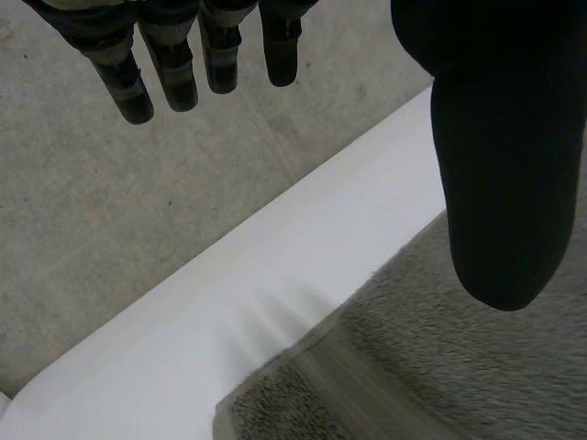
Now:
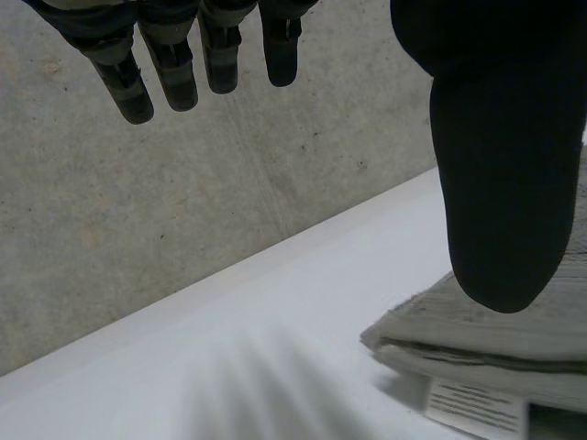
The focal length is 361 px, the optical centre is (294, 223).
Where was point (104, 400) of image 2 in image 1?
[166, 378]
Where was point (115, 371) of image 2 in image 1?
[165, 347]
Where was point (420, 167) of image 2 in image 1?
[421, 84]
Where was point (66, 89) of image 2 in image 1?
[26, 56]
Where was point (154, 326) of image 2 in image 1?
[188, 295]
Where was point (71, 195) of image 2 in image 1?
[66, 176]
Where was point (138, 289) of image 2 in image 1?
[157, 260]
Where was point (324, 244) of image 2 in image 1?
[340, 183]
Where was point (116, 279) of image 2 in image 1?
[134, 254]
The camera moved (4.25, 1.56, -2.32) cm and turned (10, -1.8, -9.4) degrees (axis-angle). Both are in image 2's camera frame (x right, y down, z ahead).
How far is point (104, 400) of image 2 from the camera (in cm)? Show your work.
Match in image 1: (166, 378)
Lens distortion: small
Without the rotation = (166, 378) rotated by (-10, 1.8, 9.4) degrees = (137, 432)
Shift in x = 137 - 104 = 33 px
Pixels from centre = 137 - 294 = -157 px
Depth = (focal length * move right - pixels from centre * move ahead) / shift = (361 * 4.25 - (-157) * (-2.32)) / 33 = (1534.25 - 364.24) / 33 = 1170.01 / 33 = 35.5 cm
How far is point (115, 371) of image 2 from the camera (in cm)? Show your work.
Match in image 1: (165, 347)
Lens distortion: small
Without the rotation = (165, 347) rotated by (-10, 1.8, 9.4) degrees = (144, 396)
Shift in x = 144 - 115 = 29 px
Pixels from centre = 144 - 294 = -150 px
Depth = (focal length * move right - pixels from centre * move ahead) / shift = (361 * 4.25 - (-150) * (-2.32)) / 29 = (1534.25 - 348) / 29 = 1186.25 / 29 = 40.9 cm
